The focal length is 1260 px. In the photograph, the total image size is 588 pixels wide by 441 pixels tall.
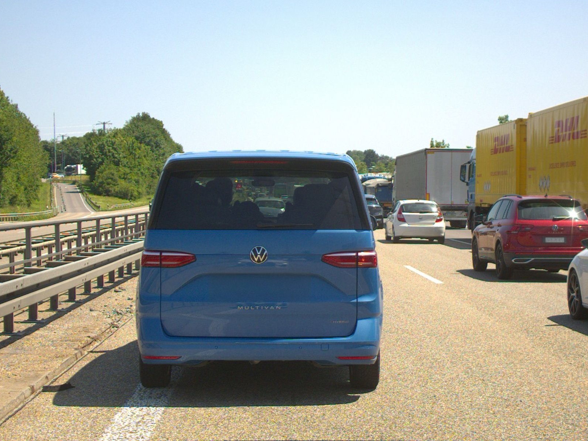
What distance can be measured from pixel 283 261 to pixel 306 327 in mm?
517

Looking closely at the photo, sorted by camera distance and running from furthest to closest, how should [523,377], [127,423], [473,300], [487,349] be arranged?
[473,300]
[487,349]
[523,377]
[127,423]

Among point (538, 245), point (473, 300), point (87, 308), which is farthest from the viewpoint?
point (538, 245)

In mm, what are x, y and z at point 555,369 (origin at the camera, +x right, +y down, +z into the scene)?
(2320, 1318, 11190)

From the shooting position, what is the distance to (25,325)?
1310cm

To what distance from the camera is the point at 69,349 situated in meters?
11.9

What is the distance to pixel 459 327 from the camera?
579 inches

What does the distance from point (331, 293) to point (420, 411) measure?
1.06 metres

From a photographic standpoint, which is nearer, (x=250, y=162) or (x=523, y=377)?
(x=250, y=162)

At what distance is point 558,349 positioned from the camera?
503 inches

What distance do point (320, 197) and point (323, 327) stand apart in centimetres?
96

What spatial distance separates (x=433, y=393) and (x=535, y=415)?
110cm

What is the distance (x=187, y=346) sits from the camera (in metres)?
9.10

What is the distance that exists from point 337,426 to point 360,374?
2.89ft

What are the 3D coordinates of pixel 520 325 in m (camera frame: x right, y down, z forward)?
(2.73, 1.25, 15.14)

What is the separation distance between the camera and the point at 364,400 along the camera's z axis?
9.45 metres

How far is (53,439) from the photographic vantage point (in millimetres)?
7866

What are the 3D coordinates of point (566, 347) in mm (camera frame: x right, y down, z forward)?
(2808, 1296, 12975)

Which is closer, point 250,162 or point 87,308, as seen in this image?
point 250,162

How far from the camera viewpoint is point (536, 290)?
21.1 meters

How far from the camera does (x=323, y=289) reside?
9.25 m

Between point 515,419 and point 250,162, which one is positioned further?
point 250,162

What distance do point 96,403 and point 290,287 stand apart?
5.46ft
